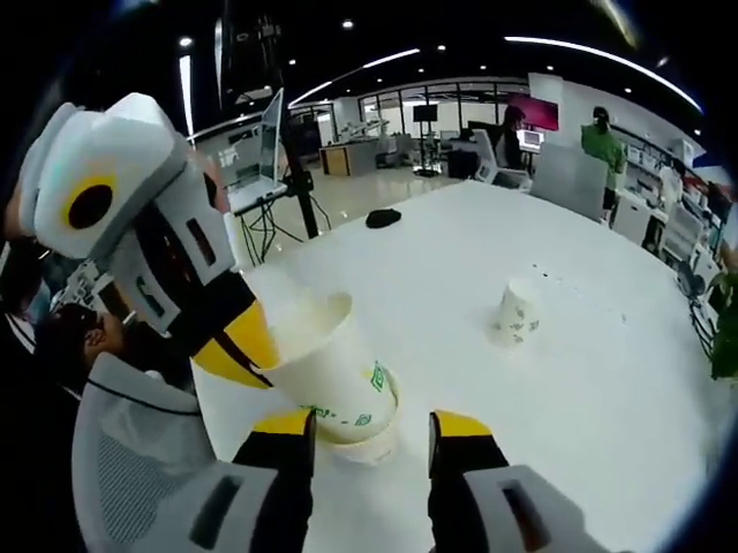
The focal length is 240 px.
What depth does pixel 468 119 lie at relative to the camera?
3689mm

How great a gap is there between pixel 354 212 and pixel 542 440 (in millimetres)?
2791

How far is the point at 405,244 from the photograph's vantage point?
525mm

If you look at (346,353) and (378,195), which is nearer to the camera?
(346,353)

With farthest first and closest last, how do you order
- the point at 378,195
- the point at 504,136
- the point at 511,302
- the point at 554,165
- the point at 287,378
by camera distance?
the point at 378,195 → the point at 504,136 → the point at 554,165 → the point at 511,302 → the point at 287,378

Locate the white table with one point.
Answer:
(600, 380)

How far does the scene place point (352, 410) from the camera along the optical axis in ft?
0.423

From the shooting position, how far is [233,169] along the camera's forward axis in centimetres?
472.0

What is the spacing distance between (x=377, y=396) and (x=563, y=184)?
1.478m

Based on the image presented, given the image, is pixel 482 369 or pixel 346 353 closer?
pixel 346 353

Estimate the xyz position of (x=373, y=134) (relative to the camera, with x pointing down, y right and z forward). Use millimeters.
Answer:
(-3491, 38, 4456)

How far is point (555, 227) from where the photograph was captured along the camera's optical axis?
0.557 metres

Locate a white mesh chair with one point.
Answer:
(127, 472)

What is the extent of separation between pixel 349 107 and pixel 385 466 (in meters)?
6.900

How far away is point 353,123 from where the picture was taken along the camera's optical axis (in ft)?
14.615

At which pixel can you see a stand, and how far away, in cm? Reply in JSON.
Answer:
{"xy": [302, 198], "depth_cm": 66.1}

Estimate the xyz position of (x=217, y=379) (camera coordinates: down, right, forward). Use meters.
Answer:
(0.127, -0.228, 0.290)

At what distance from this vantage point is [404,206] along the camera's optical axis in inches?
28.54

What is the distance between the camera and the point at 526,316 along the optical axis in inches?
9.65

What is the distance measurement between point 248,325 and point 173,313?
0.153 ft
